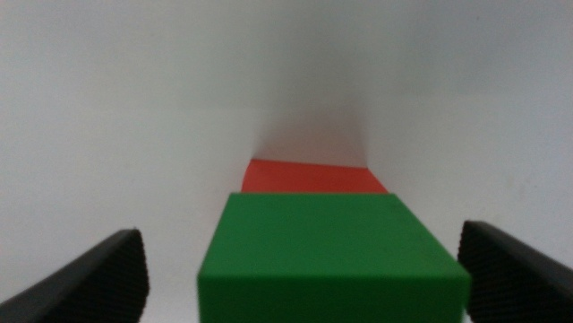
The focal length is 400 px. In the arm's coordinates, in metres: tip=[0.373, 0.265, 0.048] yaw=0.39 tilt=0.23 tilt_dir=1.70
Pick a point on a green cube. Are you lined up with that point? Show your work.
Green cube: at (333, 260)
Where the gripper would land: (292, 223)
Error right in the image ≈ 0.002 m
Error up in the image ≈ 0.018 m (as if seen from straight overhead; perspective puts the point's pixel below the landing spot)
Image right, in the arm's axes = (cos(yaw), sin(yaw)) = (cos(0.39), sin(0.39)) = (0.925, 0.380)
Image up, in the arm's axes = (-sin(yaw), cos(yaw)) = (-0.380, 0.925)
Move = error right × image right + error up × image up = 0.002 × (0.925, 0.380) + 0.018 × (-0.380, 0.925) = (-0.005, 0.017) m
New position = tip + move = (0.373, 0.265) + (-0.005, 0.017) = (0.368, 0.282) m
Length of the move = √((-0.005)² + 0.017²) = 0.018 m
Lined up (within 0.02 m)? 0.018 < 0.02, so yes
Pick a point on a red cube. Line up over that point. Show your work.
Red cube: at (312, 176)
Where the gripper would land: (292, 223)
Error right in the image ≈ 0.007 m
Error up in the image ≈ 0.022 m
Image right, in the arm's axes = (cos(yaw), sin(yaw)) = (cos(0.39), sin(0.39)) = (0.925, 0.380)
Image up, in the arm's axes = (-sin(yaw), cos(yaw)) = (-0.380, 0.925)
Move = error right × image right + error up × image up = 0.007 × (0.925, 0.380) + 0.022 × (-0.380, 0.925) = (-0.002, 0.023) m
New position = tip + move = (0.373, 0.265) + (-0.002, 0.023) = (0.371, 0.288) m
Length of the move = √((-0.002)² + 0.023²) = 0.023 m
Already lined up (within 0.02 m)? 0.023 ≥ 0.02, so no
